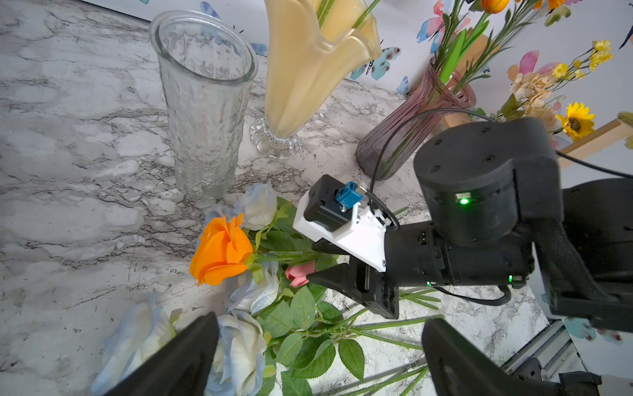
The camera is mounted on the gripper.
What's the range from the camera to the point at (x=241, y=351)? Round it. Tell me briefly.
Relative to the camera, the point at (x=241, y=351) sits at a depth of 20 centimetres.
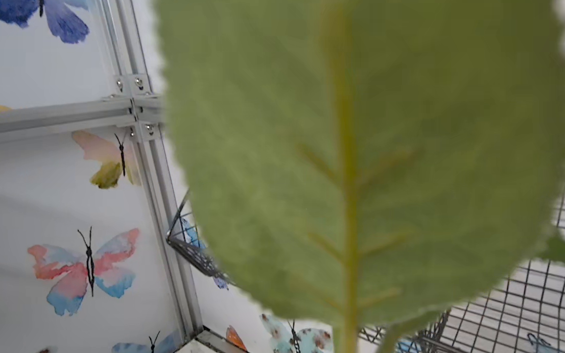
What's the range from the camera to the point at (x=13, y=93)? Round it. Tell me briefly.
Relative to the camera, the point at (x=13, y=93) sits at a depth of 50 centimetres.
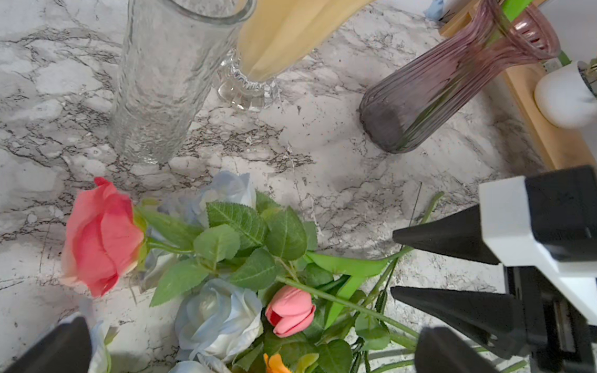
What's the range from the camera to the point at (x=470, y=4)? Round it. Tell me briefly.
Relative to the camera, the point at (x=470, y=4) sits at a depth of 70 centimetres.
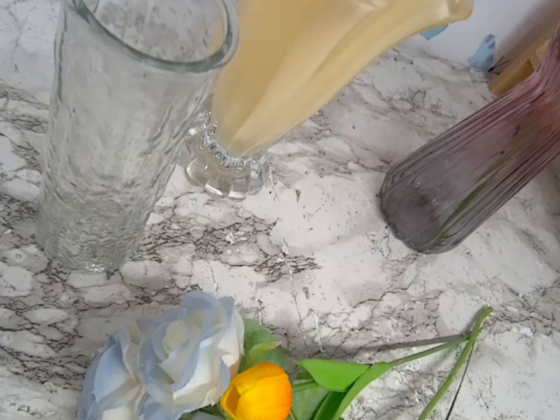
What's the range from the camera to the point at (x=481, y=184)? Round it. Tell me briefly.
Relative to the camera, the point at (x=481, y=184) sits at a depth of 43 centimetres.
